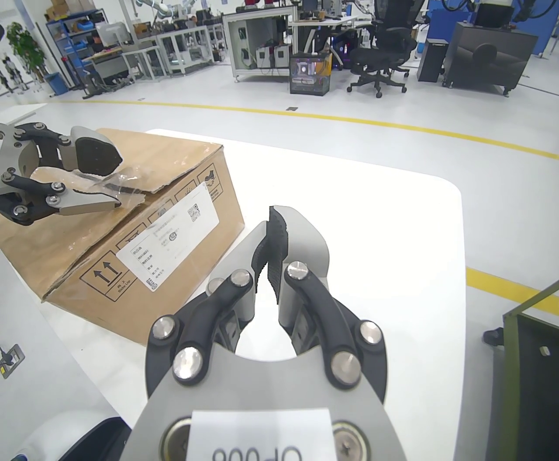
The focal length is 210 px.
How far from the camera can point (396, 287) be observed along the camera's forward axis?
0.288 m

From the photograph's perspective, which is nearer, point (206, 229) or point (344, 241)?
point (206, 229)

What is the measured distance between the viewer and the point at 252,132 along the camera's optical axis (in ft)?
6.850

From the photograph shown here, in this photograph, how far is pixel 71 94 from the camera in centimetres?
439.0

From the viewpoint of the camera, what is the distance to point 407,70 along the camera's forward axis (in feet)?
9.143

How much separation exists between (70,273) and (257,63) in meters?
3.923

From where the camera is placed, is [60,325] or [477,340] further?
[477,340]

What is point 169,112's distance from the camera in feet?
9.070

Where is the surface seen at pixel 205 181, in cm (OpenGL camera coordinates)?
(-8.3, 5.6, -26.8)

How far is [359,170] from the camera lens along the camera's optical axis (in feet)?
1.556

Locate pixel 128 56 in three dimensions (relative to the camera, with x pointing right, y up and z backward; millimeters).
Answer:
(-2962, 3572, -4137)

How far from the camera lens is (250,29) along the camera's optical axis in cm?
292.6

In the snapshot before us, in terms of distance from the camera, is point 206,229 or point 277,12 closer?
point 206,229

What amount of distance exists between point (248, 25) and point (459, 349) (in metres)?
4.093

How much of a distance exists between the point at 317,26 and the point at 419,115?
172.2 cm

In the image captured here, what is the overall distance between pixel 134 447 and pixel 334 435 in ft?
0.159

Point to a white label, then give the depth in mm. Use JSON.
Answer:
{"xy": [168, 238], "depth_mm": 245}

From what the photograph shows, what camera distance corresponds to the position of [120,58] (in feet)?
13.680
